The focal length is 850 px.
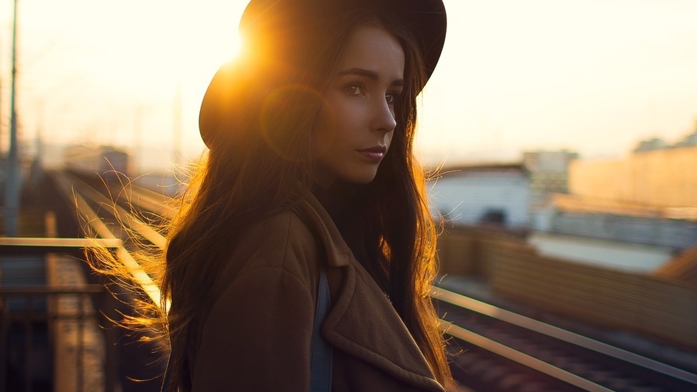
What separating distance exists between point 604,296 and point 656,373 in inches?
197

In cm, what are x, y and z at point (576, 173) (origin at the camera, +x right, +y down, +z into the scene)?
(1108, -108, 4080)

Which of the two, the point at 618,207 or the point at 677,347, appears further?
the point at 618,207

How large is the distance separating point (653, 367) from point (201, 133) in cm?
916

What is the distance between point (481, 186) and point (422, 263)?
132ft

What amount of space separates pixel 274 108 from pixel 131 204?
889mm

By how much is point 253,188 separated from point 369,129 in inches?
10.6

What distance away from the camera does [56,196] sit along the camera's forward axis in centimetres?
4418

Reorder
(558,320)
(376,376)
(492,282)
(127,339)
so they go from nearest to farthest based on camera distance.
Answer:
(376,376), (127,339), (558,320), (492,282)

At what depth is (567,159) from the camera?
53.0 m

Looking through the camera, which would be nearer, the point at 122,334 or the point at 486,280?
the point at 122,334

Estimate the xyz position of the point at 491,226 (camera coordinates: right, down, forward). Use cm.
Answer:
(570, 121, 3354)

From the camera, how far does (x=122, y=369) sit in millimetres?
10687

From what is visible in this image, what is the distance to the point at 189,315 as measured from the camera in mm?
1559

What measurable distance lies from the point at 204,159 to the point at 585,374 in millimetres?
8694

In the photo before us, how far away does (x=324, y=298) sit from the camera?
4.68ft

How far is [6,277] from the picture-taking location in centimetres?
1869

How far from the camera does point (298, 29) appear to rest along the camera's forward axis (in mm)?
1620

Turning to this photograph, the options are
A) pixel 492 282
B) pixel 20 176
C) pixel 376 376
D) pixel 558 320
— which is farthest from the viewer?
pixel 20 176

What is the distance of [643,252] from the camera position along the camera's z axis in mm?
24302

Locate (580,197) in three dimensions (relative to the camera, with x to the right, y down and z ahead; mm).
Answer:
(10827, 66, 39091)

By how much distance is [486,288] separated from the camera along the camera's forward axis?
1931cm

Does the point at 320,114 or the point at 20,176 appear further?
the point at 20,176
